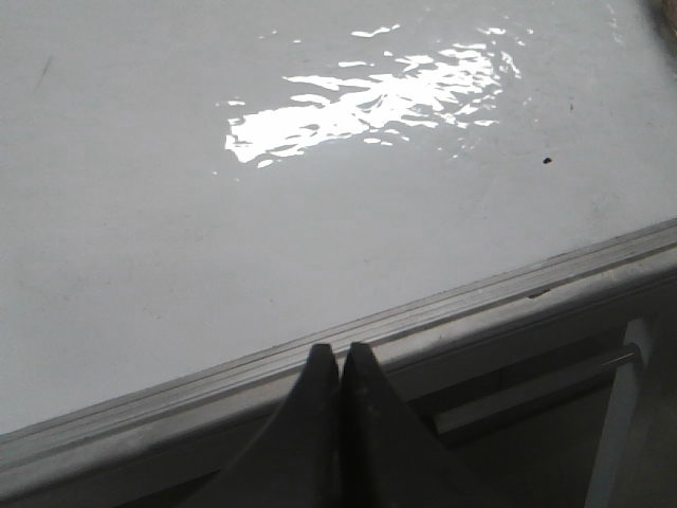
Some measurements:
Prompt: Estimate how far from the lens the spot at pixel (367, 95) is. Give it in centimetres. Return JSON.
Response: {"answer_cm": 20.6}

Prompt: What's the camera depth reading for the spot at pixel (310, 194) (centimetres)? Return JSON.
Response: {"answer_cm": 19.4}

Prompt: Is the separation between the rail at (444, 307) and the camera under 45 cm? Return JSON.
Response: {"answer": true}

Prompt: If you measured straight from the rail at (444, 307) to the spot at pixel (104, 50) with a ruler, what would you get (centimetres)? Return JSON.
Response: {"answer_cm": 15.7}

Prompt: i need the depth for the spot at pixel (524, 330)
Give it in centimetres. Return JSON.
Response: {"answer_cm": 18.5}

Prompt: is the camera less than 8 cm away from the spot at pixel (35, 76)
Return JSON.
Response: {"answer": false}

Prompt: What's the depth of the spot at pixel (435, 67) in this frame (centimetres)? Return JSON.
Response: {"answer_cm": 21.3}

